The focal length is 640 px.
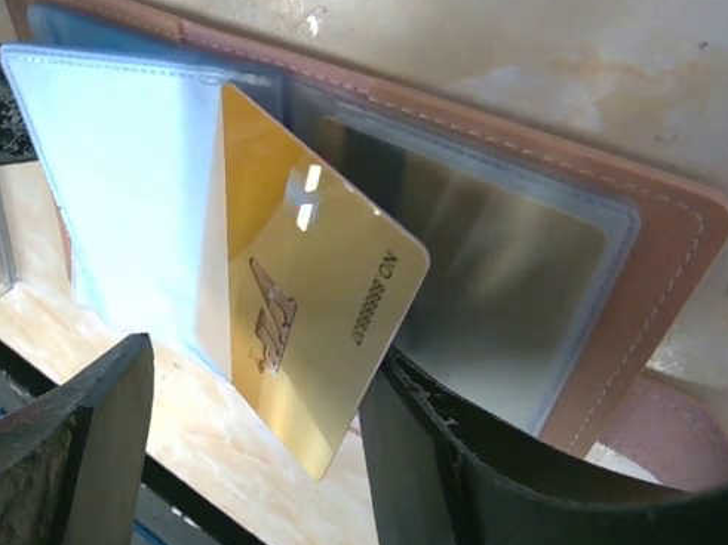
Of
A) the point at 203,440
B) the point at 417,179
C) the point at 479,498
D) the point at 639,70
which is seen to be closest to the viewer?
the point at 479,498

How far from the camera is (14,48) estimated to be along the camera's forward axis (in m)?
0.122

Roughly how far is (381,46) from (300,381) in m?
0.073

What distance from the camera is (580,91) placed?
9.9 cm

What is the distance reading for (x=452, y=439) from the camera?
0.090 m

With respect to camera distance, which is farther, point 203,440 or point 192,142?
point 203,440

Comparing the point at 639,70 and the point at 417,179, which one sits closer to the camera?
the point at 639,70

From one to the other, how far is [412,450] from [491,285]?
4.2cm

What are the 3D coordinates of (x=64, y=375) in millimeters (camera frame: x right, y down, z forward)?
(-145, 50, 294)

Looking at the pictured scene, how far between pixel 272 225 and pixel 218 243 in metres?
0.021

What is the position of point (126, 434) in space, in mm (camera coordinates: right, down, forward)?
(-45, 31, 116)

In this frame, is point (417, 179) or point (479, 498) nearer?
point (479, 498)

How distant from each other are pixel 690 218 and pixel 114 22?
4.68 inches

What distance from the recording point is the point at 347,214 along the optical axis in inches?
4.40

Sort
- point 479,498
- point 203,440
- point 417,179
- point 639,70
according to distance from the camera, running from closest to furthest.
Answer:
point 479,498, point 639,70, point 417,179, point 203,440

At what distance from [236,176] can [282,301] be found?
0.092ft

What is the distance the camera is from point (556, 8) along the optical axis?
0.306 ft

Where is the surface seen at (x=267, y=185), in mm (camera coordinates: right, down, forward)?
(-19, -17, 122)

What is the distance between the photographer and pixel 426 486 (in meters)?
0.092

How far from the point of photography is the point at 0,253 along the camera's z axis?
0.771 ft

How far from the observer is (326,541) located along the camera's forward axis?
0.795ft

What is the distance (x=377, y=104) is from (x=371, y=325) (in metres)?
0.040

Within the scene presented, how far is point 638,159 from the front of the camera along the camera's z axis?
0.101 meters
